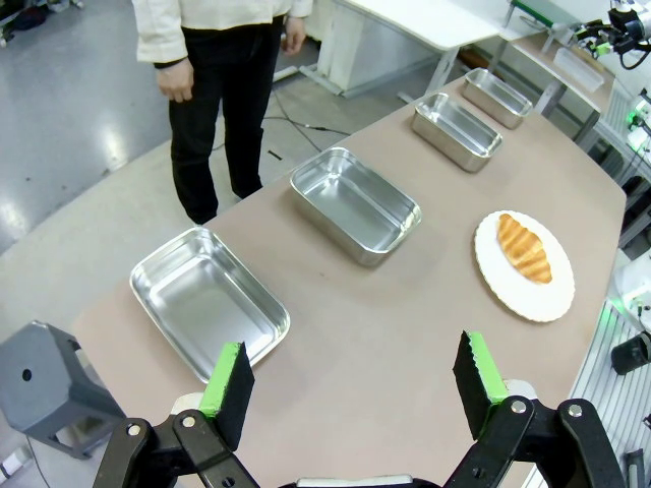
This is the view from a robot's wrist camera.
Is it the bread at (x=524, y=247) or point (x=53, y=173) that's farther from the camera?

point (x=53, y=173)

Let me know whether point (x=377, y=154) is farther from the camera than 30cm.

yep

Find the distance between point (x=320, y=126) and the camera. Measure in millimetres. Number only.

2045

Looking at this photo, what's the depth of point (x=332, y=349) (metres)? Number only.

0.47

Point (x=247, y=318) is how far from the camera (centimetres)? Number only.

46

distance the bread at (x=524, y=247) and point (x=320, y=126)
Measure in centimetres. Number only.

167

